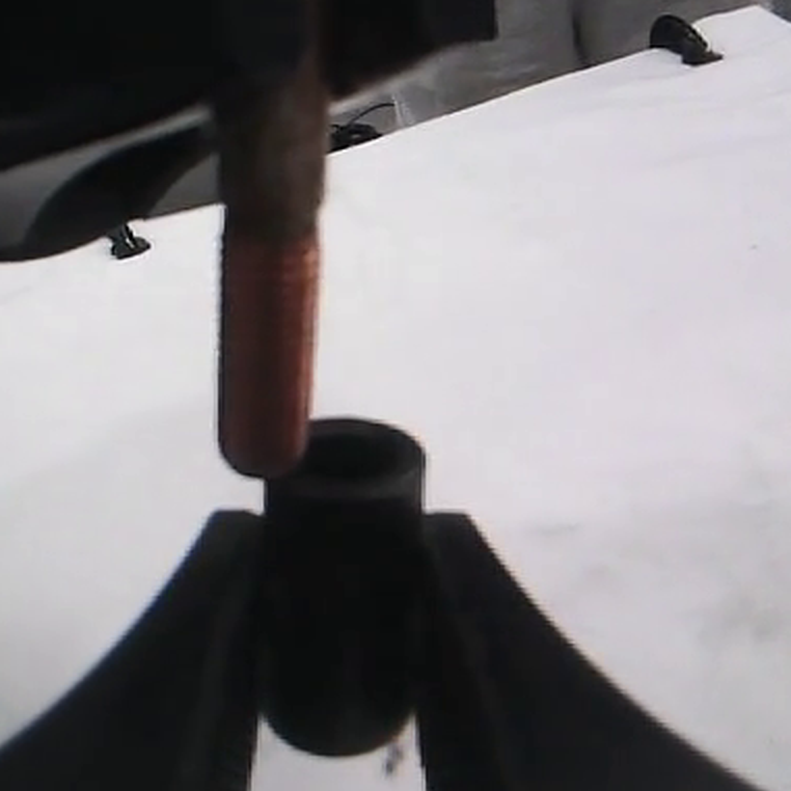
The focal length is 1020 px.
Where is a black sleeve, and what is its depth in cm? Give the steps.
Position in the image: (339, 588)
Edges: (343, 418), (343, 756)
Apparent span = 756 - 418 = 338 px
Physical span: about 3.6 cm
Depth = focal length * physical span / apparent span = 1020 * 3.6 / 338 = 10.9 cm
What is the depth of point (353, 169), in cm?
66.2
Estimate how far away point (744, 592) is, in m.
0.309
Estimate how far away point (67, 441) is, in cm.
46.0
